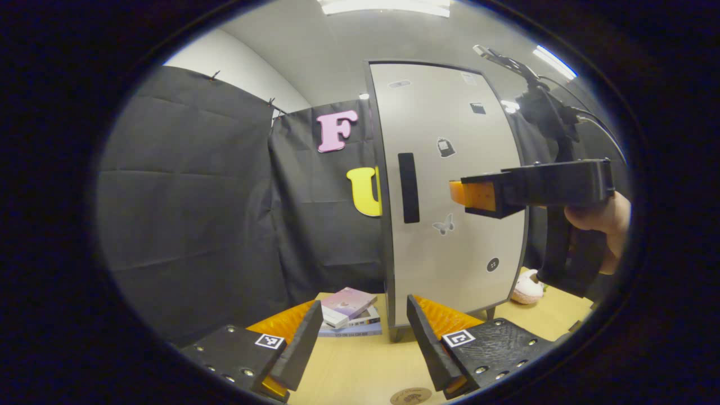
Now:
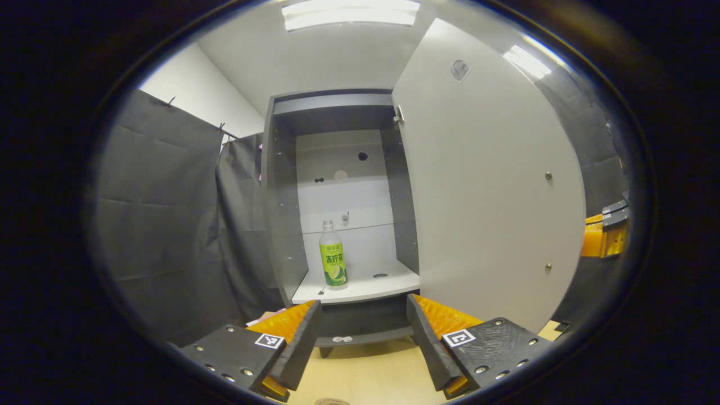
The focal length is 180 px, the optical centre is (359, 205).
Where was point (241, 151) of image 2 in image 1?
[295, 124]
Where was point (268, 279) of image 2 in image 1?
[326, 256]
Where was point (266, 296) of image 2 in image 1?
[321, 275]
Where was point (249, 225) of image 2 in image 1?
[307, 198]
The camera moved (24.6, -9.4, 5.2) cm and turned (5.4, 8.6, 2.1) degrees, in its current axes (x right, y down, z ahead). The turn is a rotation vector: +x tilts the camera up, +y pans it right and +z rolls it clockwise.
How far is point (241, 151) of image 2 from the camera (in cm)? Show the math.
In image 1: (295, 124)
Lens distortion: too large to triangulate
Estimated depth ~ 120.3 cm
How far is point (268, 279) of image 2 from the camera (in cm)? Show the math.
In image 1: (326, 256)
Lens distortion: too large to triangulate
Estimated depth ~ 105.8 cm
